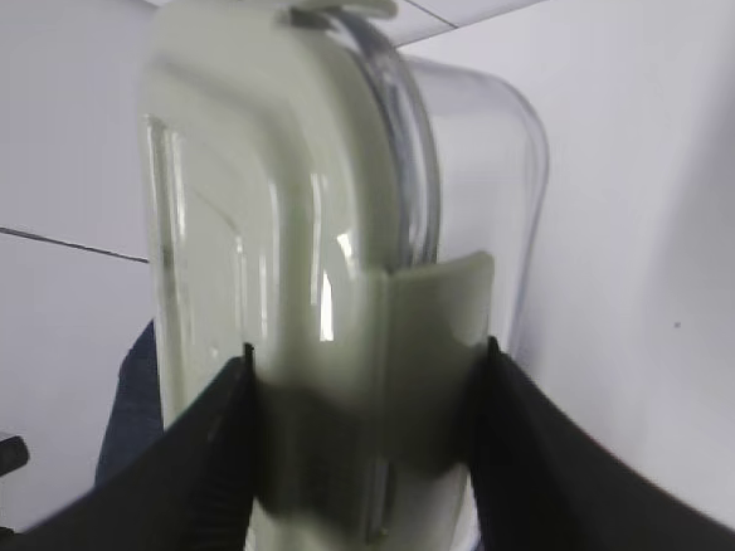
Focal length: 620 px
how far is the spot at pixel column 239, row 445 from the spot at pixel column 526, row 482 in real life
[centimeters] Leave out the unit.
4.2
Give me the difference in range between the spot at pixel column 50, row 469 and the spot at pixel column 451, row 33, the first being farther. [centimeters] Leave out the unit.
32.3
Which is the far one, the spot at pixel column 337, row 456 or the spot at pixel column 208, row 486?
spot at pixel column 337, row 456
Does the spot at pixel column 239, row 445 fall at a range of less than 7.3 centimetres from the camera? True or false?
False.
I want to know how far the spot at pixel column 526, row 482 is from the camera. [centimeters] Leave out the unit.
8.2
